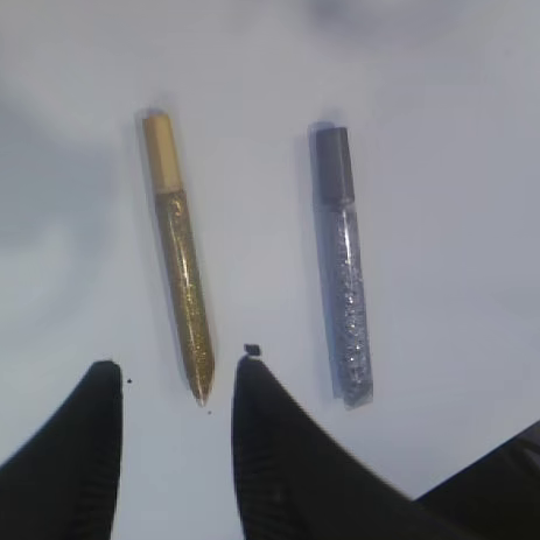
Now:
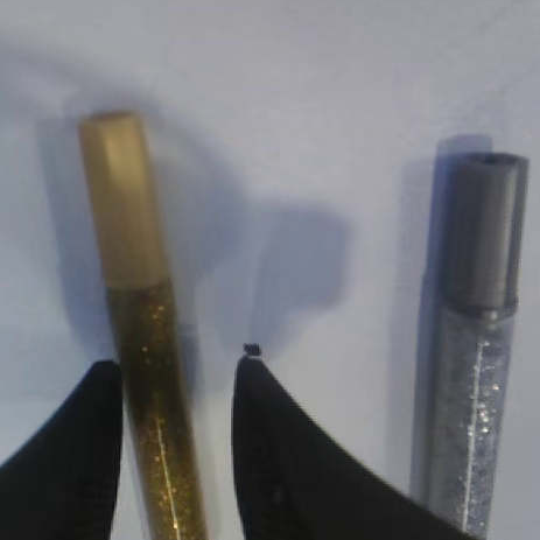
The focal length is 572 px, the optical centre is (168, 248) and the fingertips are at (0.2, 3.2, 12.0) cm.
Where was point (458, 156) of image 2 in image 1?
[319, 131]
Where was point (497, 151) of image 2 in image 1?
[336, 127]
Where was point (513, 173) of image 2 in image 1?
[338, 131]
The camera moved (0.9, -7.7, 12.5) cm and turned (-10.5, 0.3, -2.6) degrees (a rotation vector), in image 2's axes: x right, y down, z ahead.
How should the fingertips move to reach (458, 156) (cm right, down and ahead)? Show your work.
In image 1: (319, 131)
Lens distortion: small
Corrected for the turn = (319, 131) rotated by (10.5, -0.3, 2.6) degrees = (332, 24)
Shift in y = 24 - 156 = -132 px
Pixels from centre = 24 - 248 = -224 px
Depth = (focal length × move down - pixels from centre × move ahead) / shift = (572 × (-7.7) - (-224) × 12.5) / (-132) = (-4404.4 - (-2800)) / (-132) = -1604.4 / (-132) = 12.2 cm
Right of the camera = (x - centre x) × depth / focal length = (458 - 168) × 12.2 / 572 = 6.2 cm
Down from the camera = (y - centre y) × depth / focal length = (156 - 248) × 12.2 / 572 = -2.0 cm
Offset = (right, down, depth) - fingertips = (6.2, -2.0, 12.2) - (0.2, 3.2, 12.0) = (6.0, -5.2, 0.2) cm
Would the fingertips close on that exact spot? no
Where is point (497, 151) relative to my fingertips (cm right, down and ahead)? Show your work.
In image 1: (336, 127)
Lens distortion: small
Corrected for the turn = (336, 127) rotated by (10.5, -0.3, 2.6) degrees = (350, 20)
Shift in x = 350 - 497 = -147 px
Pixels from centre = 350 - 168 = 182 px
Depth = (focal length × move right - pixels from centre × move ahead) / shift = (572 × 0.9 - 182 × 12.5) / (-147) = (514.8 - 2275) / (-147) = -1760.2 / (-147) = 12.0 cm
Right of the camera = (x - centre x) × depth / focal length = (497 - 168) × 12.0 / 572 = 6.9 cm
Down from the camera = (y - centre y) × depth / focal length = (151 - 248) × 12.0 / 572 = -2.0 cm
Offset = (right, down, depth) - fingertips = (6.9, -2.0, 12.0) - (0.2, 3.2, 12.0) = (6.7, -5.2, 0.0) cm
Would the fingertips close on that exact spot? no
